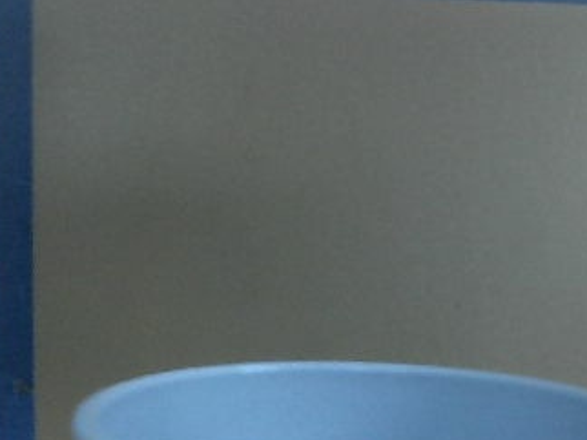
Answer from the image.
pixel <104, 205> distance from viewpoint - 19.2 cm.
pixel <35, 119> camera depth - 19.2 cm.
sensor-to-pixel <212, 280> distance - 19.3 cm.
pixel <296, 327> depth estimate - 19.4 cm.
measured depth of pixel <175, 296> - 19.2 cm.
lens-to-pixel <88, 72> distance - 19.6 cm.
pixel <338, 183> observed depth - 20.0 cm.
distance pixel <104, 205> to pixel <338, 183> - 5.4 cm.
